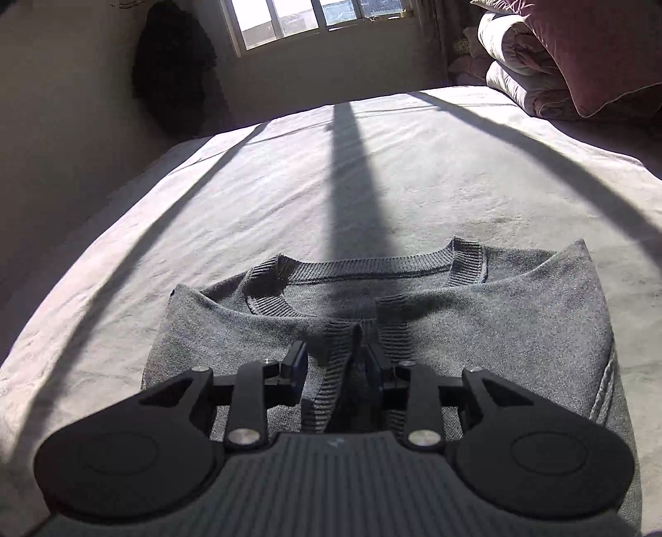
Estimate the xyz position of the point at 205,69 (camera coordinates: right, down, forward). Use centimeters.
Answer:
(-91.4, -144.5, 166.3)

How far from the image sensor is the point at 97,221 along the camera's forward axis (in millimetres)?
706

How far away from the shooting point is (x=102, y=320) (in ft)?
0.920

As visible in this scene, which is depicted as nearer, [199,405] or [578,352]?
[199,405]

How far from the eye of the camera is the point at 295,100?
6.595 feet

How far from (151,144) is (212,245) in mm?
1931

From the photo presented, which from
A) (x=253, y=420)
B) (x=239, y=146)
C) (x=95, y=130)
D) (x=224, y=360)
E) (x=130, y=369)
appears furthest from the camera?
(x=95, y=130)

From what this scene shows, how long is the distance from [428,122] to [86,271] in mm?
750

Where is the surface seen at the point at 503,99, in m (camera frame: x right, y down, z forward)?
(0.505, -0.524, 0.707)

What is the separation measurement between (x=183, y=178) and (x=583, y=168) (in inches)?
34.30

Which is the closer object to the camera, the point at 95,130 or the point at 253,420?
the point at 253,420

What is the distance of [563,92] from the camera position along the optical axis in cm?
45.4

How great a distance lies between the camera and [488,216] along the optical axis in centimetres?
26.2

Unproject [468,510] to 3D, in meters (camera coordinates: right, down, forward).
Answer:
(0.021, 0.037, 0.034)

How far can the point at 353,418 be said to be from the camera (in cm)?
13.4

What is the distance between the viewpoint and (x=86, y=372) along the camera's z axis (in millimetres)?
217

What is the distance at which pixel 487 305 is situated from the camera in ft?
0.593

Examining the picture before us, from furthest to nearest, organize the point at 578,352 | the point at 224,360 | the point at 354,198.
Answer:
1. the point at 354,198
2. the point at 224,360
3. the point at 578,352

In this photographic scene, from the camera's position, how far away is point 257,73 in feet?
6.217

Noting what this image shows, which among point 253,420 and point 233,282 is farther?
point 233,282

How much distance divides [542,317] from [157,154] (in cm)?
222.5

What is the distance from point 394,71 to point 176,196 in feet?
6.271

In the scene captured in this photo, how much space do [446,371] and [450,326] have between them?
35 millimetres
